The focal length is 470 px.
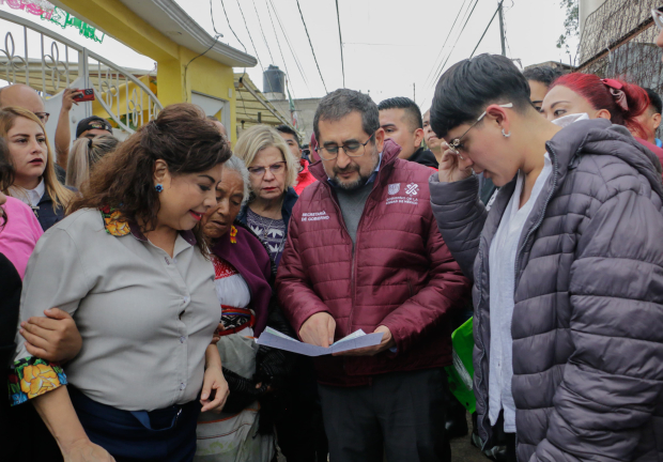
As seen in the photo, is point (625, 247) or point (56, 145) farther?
point (56, 145)

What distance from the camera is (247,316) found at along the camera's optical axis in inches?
92.6

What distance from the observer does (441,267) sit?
7.43 feet

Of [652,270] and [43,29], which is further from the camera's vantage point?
[43,29]

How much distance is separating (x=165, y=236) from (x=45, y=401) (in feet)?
2.15

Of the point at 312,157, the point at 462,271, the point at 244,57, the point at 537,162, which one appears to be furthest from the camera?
the point at 244,57

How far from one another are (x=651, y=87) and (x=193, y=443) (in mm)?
5442

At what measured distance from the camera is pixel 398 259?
222 cm

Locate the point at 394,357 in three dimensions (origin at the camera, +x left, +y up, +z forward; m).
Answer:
(-0.29, -0.59, 2.18)

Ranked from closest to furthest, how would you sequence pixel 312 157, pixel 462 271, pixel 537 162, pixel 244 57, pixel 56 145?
pixel 537 162 < pixel 462 271 < pixel 312 157 < pixel 56 145 < pixel 244 57

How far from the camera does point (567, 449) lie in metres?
1.17

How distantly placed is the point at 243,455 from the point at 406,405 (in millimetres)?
795

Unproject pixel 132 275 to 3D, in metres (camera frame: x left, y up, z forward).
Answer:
(0.67, -0.15, 1.57)

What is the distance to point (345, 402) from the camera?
2283 mm

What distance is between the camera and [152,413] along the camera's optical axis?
5.31 ft

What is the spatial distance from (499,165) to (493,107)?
190 mm

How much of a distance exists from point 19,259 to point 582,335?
2067 mm

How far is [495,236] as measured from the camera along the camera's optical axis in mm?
1706

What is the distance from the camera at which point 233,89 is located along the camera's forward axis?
1087cm

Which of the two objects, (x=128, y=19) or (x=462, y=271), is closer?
(x=462, y=271)

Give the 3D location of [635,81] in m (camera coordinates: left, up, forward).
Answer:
(-3.25, 1.59, 4.99)

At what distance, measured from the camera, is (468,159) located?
5.54ft

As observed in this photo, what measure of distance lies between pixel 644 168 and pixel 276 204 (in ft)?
7.15
